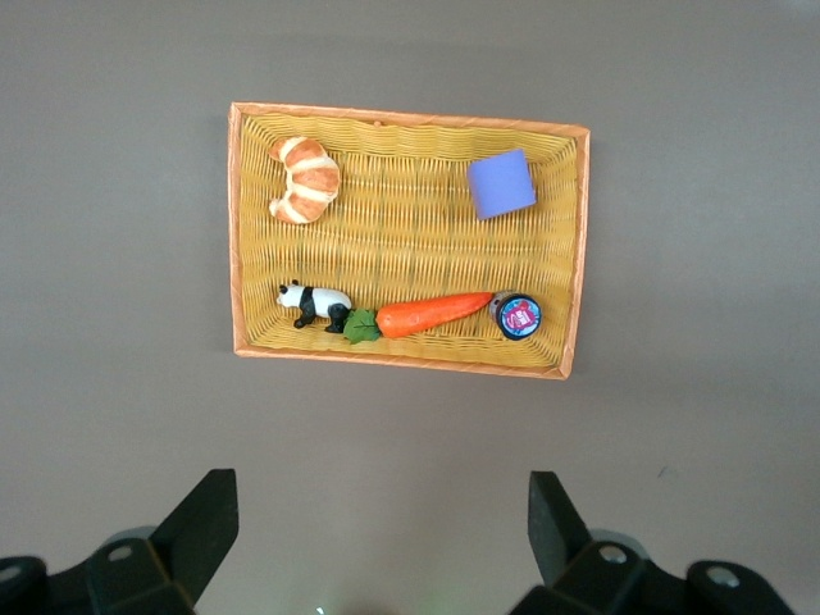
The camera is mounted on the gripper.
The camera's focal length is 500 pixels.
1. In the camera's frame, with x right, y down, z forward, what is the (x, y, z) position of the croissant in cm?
(-11.5, -16.1, 55.7)
